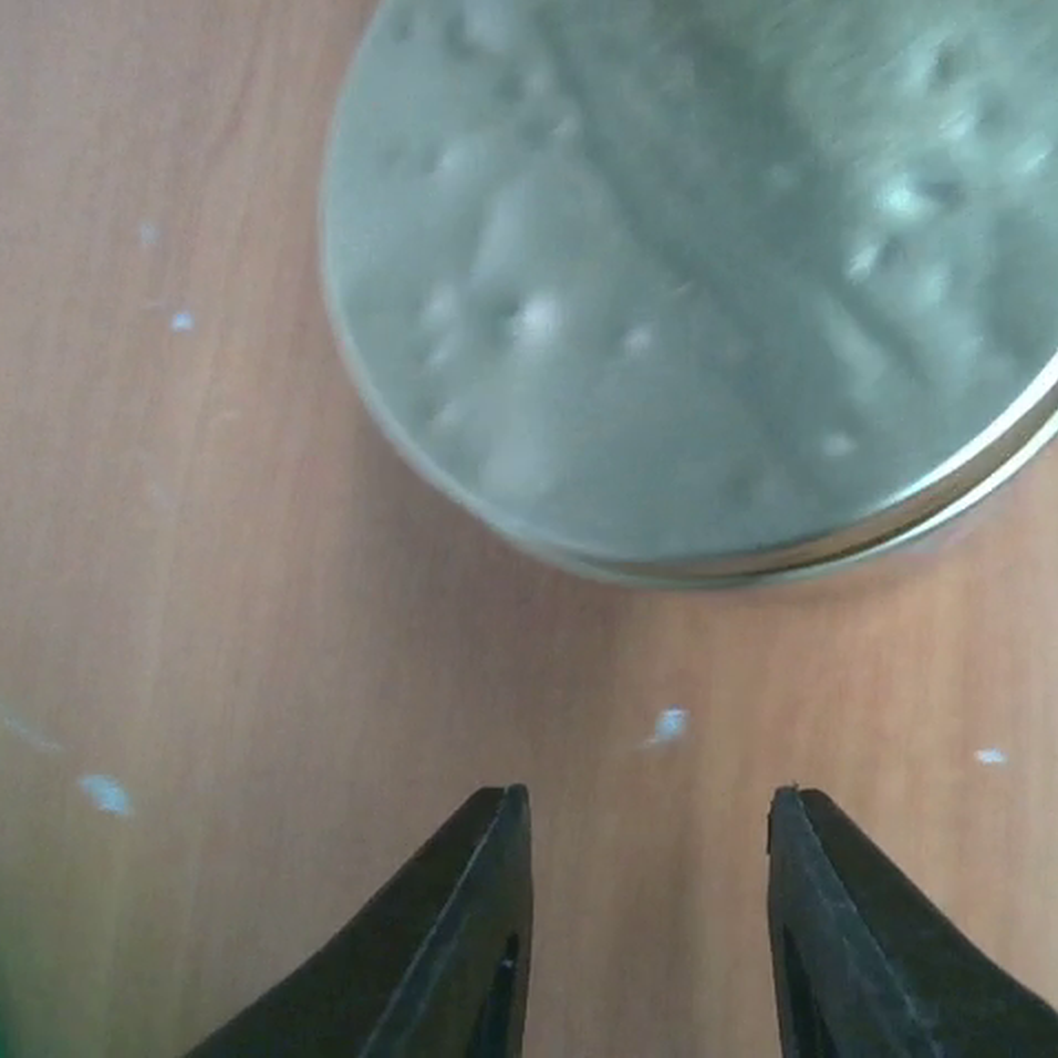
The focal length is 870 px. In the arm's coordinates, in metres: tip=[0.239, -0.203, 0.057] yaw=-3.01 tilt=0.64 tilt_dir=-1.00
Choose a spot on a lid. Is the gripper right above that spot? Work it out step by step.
Lid: at (696, 273)
Where the gripper would land: (742, 782)
Error right in the image: about 0.010 m, ignoring height (the point only appears left of the landing spot because of the viewpoint)
Error up in the image: about 0.056 m
Image right, in the arm's axes = (cos(yaw), sin(yaw)) = (cos(-3.01), sin(-3.01)) = (-0.991, -0.131)
Image up, in the arm's axes = (-sin(yaw), cos(yaw)) = (0.131, -0.991)
Move = error right * image right + error up * image up = 0.010 * (-0.991, -0.131) + 0.056 * (0.131, -0.991) = (-0.003, -0.057) m
New position = tip + move = (0.239, -0.203) + (-0.003, -0.057) = (0.236, -0.260) m
Length of the move = sqrt((-0.003)^2 + (-0.057)^2) = 0.057 m
Lined up (within 0.02 m)? 0.057 >= 0.02, so no
